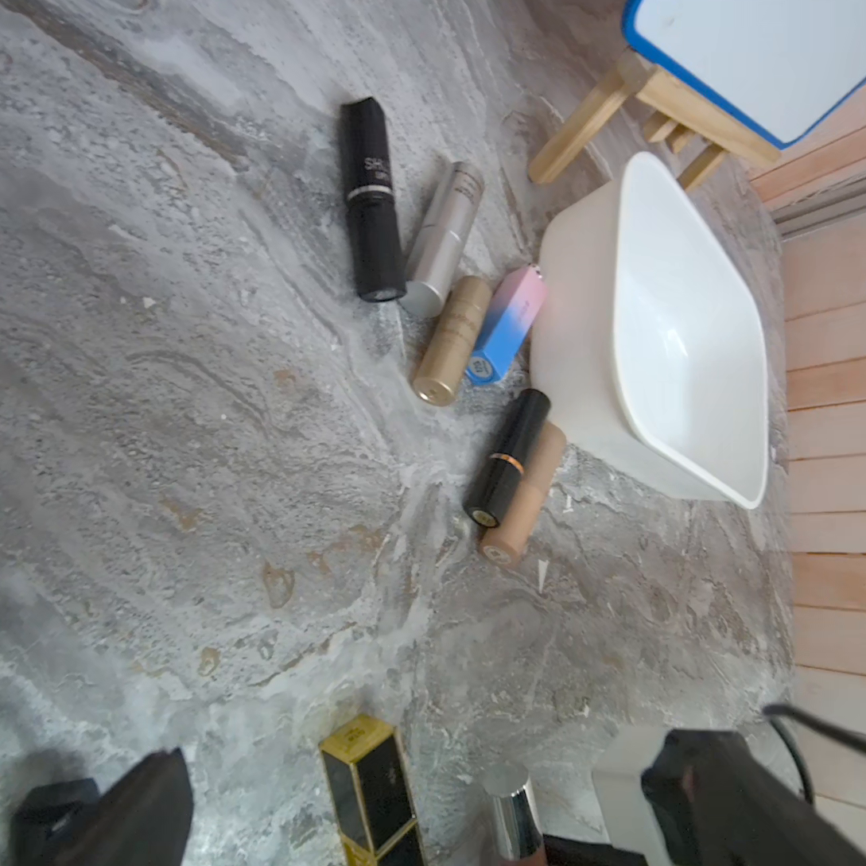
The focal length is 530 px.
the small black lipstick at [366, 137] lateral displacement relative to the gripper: 1.2 inches to the left
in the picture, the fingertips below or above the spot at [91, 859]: above
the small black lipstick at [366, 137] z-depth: 8.8 inches
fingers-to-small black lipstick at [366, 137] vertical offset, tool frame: 4.0 inches up
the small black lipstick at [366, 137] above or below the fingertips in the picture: above
